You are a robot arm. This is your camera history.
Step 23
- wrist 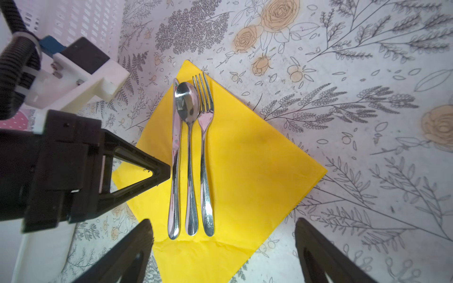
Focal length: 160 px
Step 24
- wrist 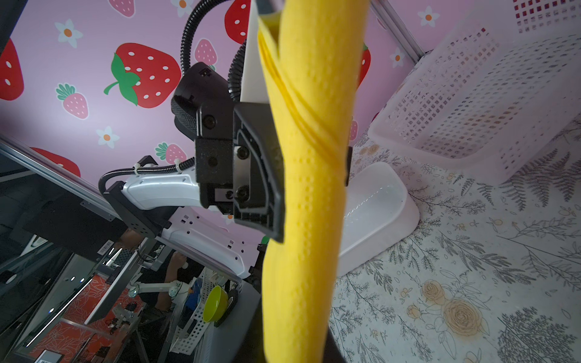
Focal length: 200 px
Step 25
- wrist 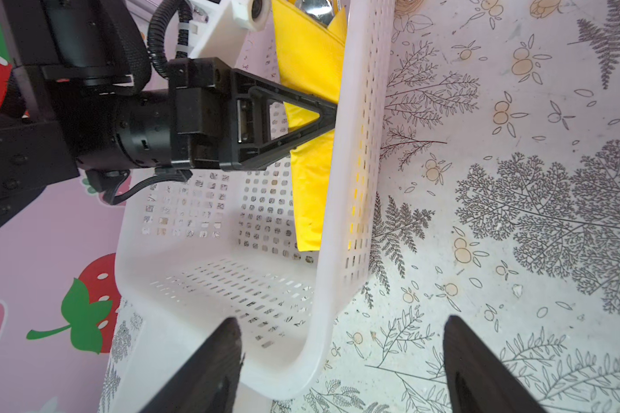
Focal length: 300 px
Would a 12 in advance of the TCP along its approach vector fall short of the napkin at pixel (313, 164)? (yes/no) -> no
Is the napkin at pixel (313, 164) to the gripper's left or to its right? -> left
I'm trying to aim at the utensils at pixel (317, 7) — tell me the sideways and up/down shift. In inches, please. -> left: 0.6, then up: 3.4
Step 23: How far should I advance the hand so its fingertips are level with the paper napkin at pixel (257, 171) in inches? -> 2.4
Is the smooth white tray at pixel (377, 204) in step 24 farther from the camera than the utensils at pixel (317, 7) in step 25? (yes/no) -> yes
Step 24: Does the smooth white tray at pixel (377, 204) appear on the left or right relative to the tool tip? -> right
